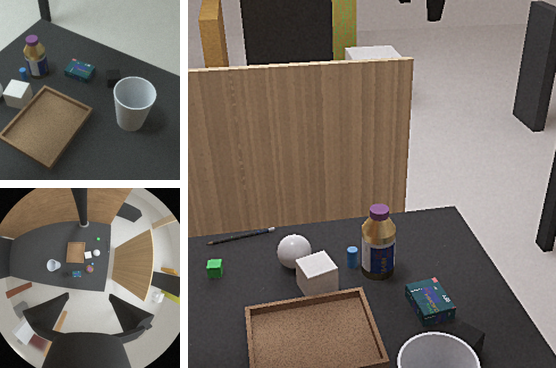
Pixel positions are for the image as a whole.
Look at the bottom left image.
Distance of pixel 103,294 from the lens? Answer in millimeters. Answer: 1438 mm, roughly.
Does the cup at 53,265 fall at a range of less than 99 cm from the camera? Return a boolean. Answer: true
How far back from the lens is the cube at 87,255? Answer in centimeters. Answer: It's roughly 47.6 cm from the lens.
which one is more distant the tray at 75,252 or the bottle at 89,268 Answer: The tray lies farther out.
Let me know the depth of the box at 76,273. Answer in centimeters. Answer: Roughly 52.7 cm from the viewpoint.
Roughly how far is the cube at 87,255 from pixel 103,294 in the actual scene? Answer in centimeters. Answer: Around 116.1 cm.
